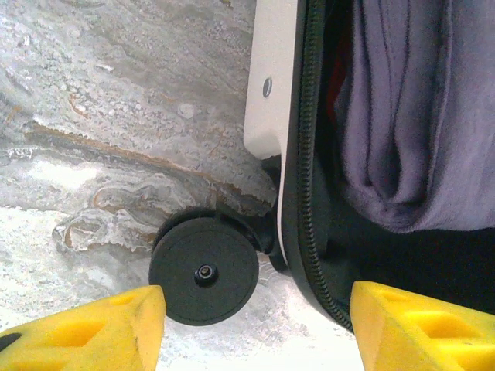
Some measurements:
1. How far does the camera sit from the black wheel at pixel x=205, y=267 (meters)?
Seen from the camera, the black wheel at pixel x=205, y=267 lies at a depth of 0.161 m.
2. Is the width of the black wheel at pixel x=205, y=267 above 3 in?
no
